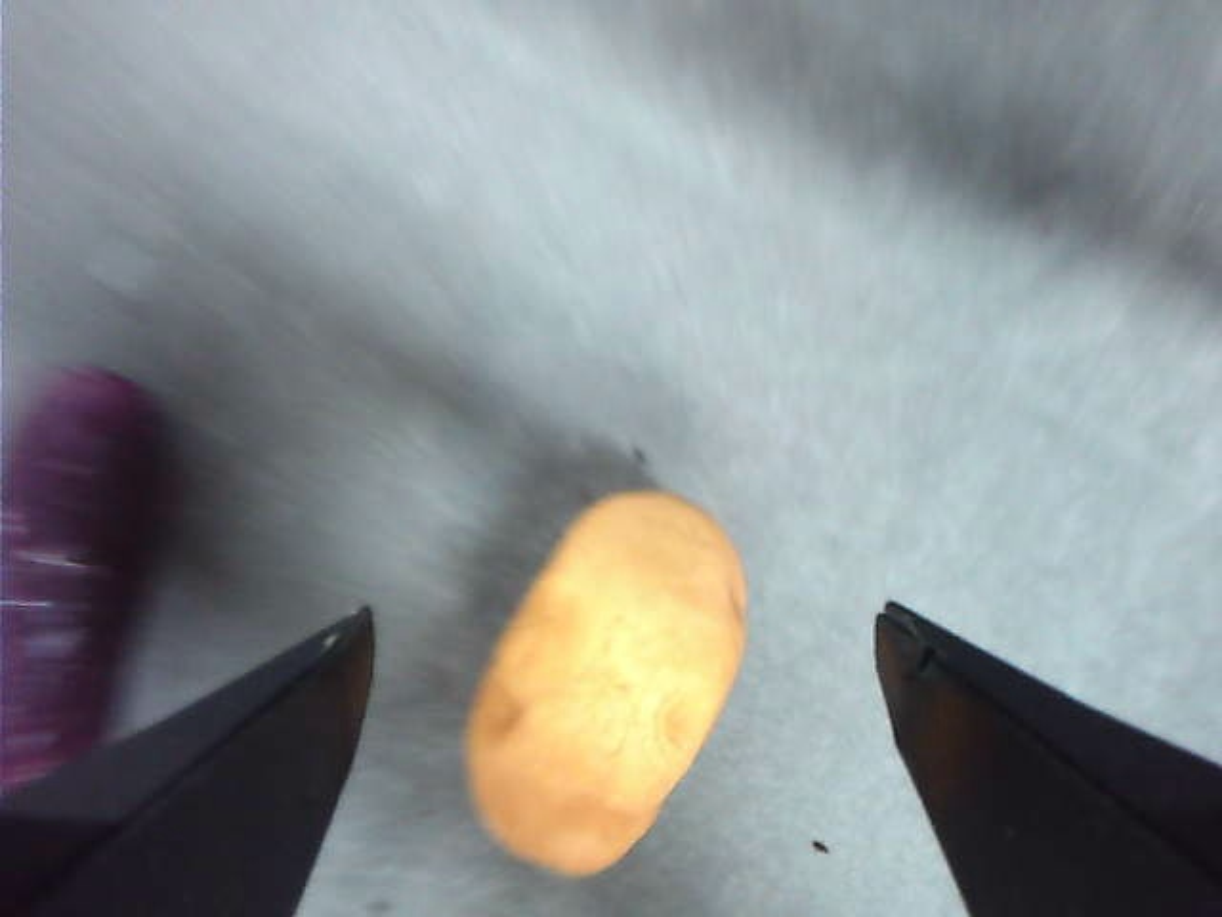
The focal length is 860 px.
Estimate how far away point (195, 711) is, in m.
0.097
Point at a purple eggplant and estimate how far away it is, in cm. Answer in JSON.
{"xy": [67, 553], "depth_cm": 22.6}
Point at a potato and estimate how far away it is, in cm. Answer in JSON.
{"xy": [608, 677], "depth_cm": 19.5}
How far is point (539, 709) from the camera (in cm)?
19.4
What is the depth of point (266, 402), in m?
0.262
